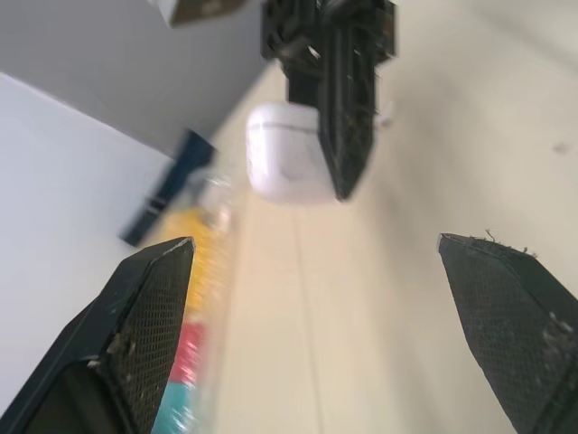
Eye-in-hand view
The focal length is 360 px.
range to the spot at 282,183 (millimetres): 151
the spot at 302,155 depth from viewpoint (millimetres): 151
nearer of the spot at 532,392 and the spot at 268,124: spot at 532,392
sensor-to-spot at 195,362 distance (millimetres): 421
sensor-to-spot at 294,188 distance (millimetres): 152
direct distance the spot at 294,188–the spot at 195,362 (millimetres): 347
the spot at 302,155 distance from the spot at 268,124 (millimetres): 20
